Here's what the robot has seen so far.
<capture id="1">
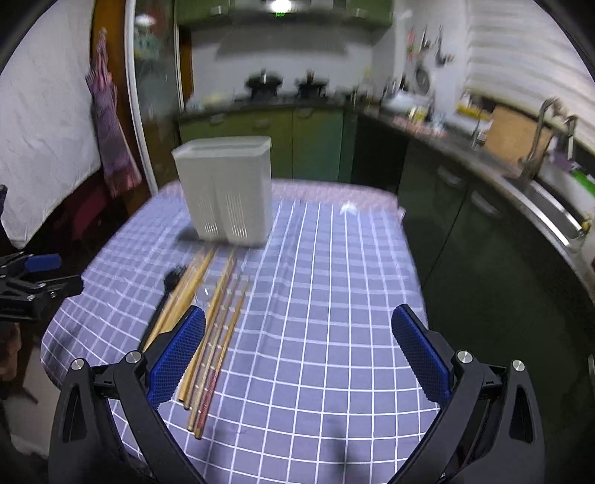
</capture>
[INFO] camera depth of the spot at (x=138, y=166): 106.1 cm
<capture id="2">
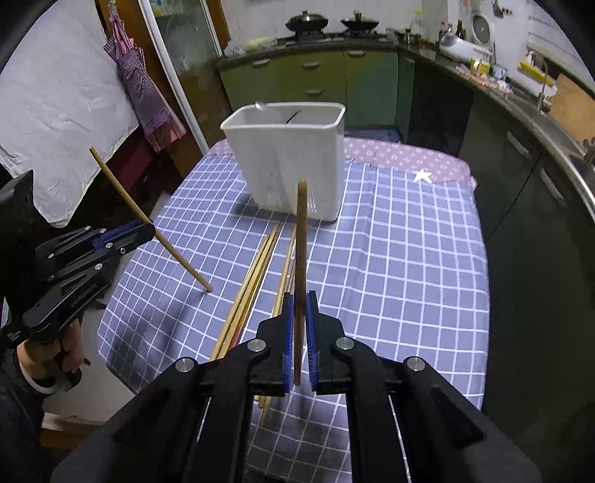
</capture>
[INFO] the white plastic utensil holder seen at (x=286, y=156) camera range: 25.1 cm
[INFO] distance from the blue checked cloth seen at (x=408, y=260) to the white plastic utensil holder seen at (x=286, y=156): 20.4 cm
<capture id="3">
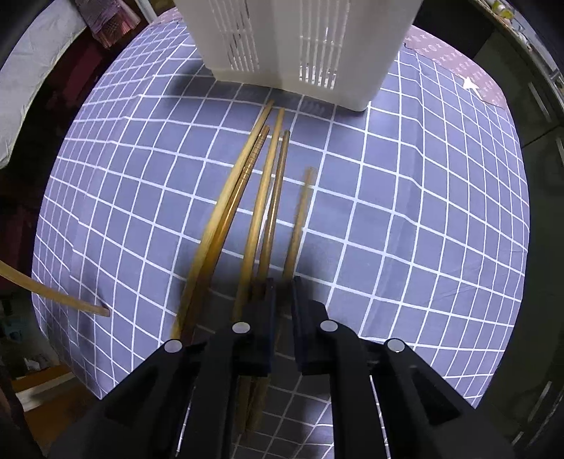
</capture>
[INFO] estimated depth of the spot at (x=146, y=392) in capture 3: 4.5 cm
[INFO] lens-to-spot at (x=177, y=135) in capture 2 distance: 112.2 cm
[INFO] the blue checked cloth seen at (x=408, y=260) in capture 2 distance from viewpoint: 27.7 cm
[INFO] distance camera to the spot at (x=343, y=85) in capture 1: 179.1 cm
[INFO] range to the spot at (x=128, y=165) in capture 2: 104.0 cm
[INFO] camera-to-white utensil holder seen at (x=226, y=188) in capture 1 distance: 30.6 cm
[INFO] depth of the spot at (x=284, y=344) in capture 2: 8.5 cm
